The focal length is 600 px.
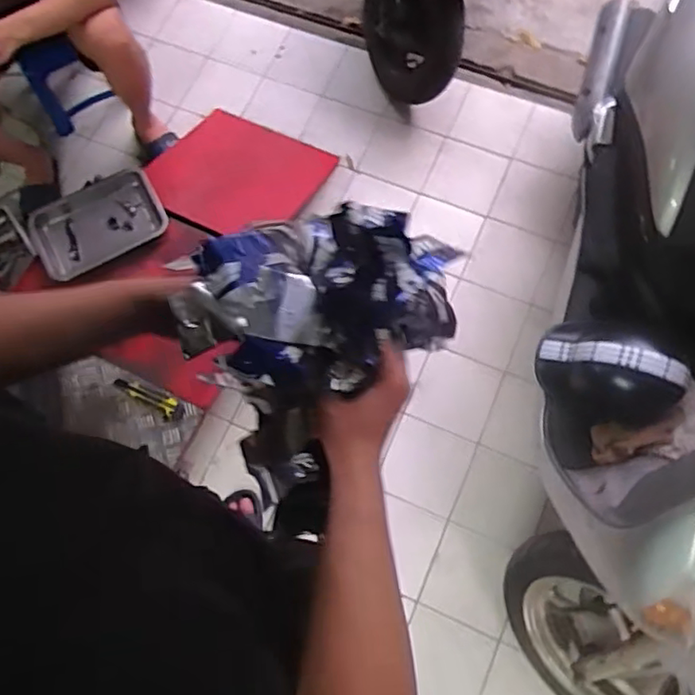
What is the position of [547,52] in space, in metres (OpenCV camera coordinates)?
(0.674, -0.996, 2.015)

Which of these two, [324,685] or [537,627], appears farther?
[537,627]

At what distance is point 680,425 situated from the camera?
1139 millimetres

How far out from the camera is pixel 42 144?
1966 millimetres

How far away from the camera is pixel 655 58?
1.234 meters

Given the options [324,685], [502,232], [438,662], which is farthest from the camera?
[502,232]

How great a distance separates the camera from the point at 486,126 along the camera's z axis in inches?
75.03

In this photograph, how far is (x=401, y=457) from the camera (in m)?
1.574

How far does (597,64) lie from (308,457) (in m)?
1.369

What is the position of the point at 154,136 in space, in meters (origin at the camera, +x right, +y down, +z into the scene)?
(-0.583, -0.638, 1.806)

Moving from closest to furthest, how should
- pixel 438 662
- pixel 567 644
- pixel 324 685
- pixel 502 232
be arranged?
pixel 324 685 < pixel 567 644 < pixel 438 662 < pixel 502 232

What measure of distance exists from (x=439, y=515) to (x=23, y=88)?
180.2 centimetres

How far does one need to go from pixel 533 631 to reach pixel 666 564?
0.612 m

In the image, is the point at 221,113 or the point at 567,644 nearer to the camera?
the point at 567,644

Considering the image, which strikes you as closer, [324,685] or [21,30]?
[324,685]

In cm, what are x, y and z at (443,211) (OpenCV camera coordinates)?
(28.4, -40.4, 177.0)

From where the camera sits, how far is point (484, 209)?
68.40 inches

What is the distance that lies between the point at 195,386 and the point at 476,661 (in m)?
0.931

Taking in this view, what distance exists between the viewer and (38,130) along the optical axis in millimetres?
1947

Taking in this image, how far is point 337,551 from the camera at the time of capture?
477 mm

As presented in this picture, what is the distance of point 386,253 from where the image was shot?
1.712 ft

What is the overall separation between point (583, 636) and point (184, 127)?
179.6 cm

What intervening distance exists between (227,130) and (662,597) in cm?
170.0
